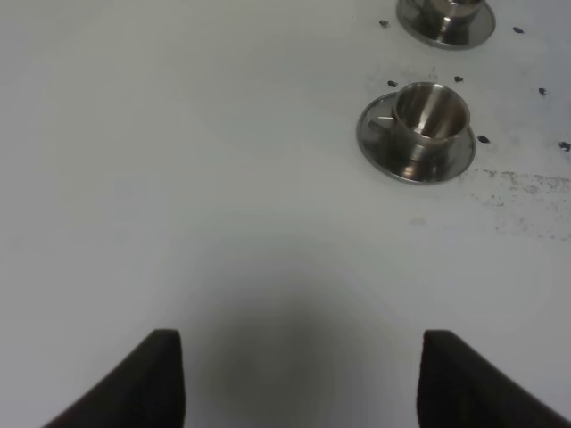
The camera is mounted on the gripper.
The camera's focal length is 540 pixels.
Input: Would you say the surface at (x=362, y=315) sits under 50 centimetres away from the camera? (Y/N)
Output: Y
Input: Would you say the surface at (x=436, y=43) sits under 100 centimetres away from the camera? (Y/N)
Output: Y
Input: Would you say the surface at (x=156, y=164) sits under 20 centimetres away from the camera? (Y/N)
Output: N
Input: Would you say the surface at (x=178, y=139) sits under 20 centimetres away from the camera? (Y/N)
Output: N
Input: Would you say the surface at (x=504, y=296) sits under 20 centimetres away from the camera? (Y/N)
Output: N
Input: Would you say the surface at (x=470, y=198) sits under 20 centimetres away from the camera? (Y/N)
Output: N
